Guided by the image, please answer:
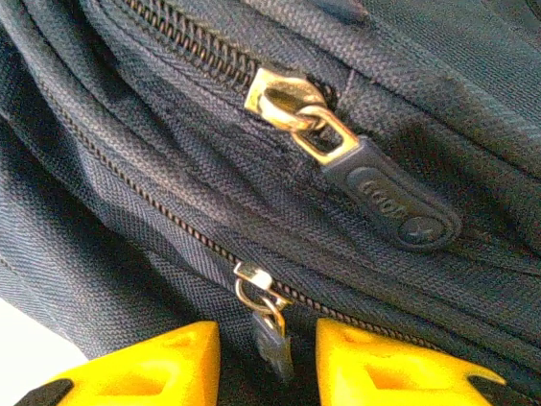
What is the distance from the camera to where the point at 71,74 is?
0.078 metres

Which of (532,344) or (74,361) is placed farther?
(74,361)

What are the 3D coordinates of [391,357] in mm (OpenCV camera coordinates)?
(23, 29, 71)

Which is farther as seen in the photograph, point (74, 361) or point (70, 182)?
point (74, 361)

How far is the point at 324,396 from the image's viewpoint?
0.086m

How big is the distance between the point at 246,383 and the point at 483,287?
0.059 metres

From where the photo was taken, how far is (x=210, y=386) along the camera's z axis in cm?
8.1

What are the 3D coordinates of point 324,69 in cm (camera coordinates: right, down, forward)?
(0.9, -2.2, 6.4)

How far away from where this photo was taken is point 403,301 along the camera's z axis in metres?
0.079

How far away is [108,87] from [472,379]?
86mm

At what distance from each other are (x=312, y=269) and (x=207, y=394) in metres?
0.033

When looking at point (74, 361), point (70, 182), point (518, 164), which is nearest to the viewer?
point (518, 164)

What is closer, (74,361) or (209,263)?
(209,263)

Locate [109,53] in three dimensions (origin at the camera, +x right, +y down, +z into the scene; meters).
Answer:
(-0.033, -0.031, 0.077)

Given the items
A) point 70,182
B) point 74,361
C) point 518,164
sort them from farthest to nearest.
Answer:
point 74,361
point 70,182
point 518,164

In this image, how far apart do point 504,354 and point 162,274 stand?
78 mm

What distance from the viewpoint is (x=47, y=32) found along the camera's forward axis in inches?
3.01

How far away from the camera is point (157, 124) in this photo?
3.01 inches

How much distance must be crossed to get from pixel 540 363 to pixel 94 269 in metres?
0.100

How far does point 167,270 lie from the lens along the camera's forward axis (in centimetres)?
9.1

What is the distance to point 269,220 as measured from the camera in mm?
79

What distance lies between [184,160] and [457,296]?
61mm

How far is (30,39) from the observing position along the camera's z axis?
7.7 cm
